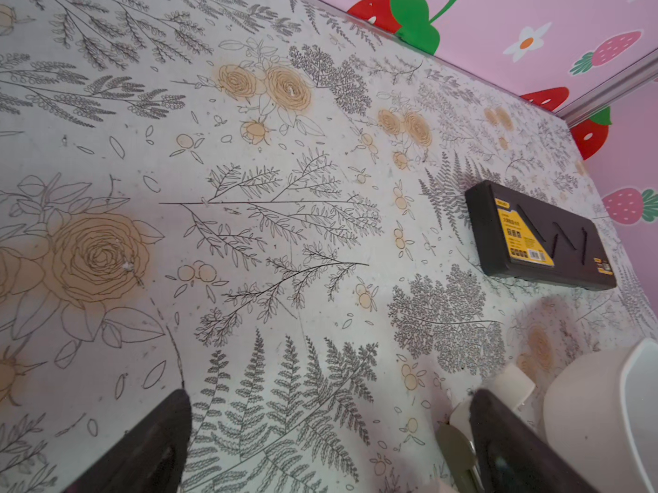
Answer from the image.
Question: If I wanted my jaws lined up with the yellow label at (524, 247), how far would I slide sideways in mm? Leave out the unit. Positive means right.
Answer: 192

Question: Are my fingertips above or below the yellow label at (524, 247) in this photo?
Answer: below

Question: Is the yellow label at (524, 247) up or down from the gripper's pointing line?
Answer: down

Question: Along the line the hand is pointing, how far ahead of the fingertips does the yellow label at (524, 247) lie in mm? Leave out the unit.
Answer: 203

